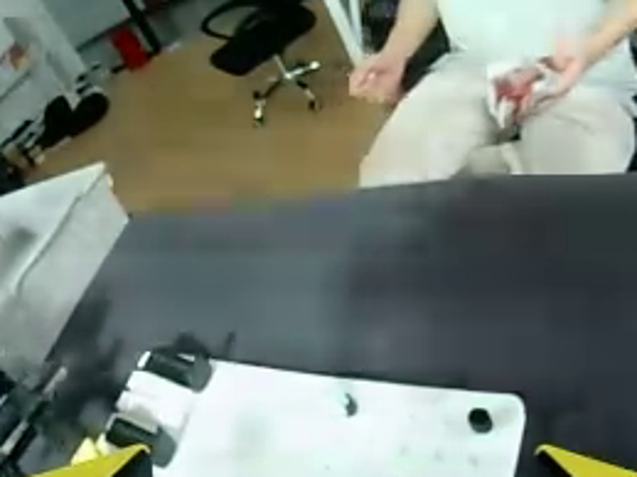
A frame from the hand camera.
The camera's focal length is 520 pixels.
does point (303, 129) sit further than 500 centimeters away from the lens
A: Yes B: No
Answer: B
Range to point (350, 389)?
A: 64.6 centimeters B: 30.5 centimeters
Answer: B
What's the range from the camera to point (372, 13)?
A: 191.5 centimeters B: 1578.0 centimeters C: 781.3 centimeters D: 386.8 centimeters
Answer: A
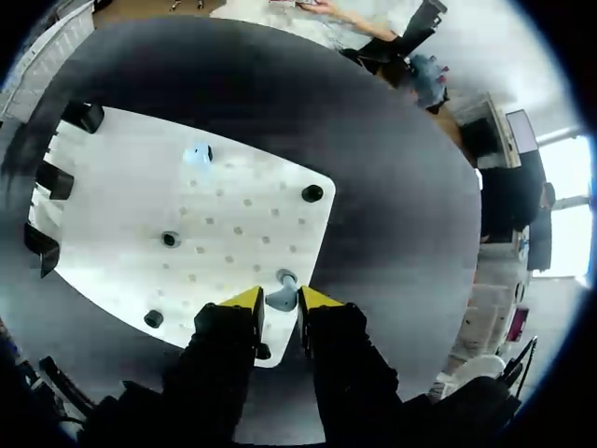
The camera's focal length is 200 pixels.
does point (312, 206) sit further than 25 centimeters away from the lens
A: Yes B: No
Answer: B
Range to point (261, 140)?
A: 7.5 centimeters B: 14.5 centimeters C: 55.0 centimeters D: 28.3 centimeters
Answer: B
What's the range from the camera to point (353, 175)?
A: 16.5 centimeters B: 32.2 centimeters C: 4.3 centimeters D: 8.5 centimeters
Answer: A
